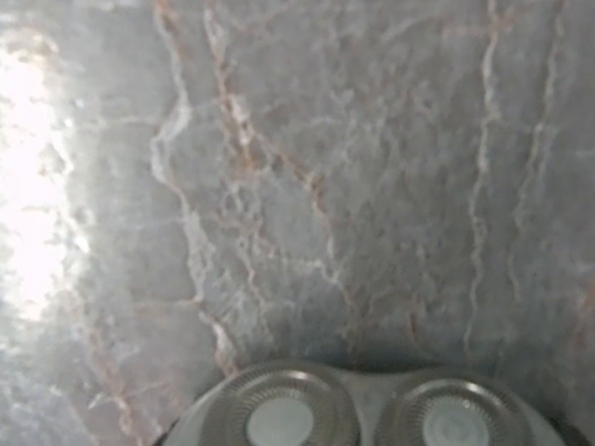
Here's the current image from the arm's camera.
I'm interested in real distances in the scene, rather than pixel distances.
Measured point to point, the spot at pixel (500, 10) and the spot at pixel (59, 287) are 7.6 centimeters apart.
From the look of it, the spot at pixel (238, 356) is 9.6 centimeters from the camera.
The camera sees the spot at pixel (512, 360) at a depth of 8.8 centimeters.
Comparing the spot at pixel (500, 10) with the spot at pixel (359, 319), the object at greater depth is the spot at pixel (359, 319).
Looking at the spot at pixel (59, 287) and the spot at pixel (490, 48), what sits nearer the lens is the spot at pixel (490, 48).
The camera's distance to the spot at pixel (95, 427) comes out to 10.9 centimeters.
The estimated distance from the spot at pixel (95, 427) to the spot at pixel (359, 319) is 5.3 centimeters.
